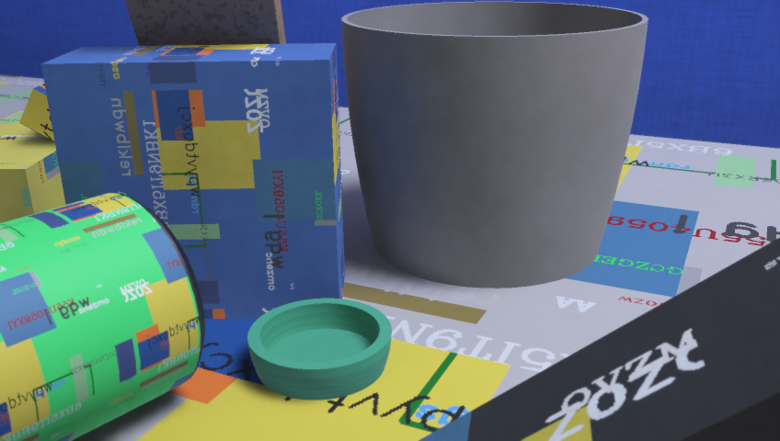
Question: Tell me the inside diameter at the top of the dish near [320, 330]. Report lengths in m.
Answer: 0.046

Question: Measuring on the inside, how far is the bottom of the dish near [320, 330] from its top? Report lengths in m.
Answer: 0.011

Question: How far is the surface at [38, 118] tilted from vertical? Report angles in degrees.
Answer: 0

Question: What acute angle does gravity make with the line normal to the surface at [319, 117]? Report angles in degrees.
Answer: 90

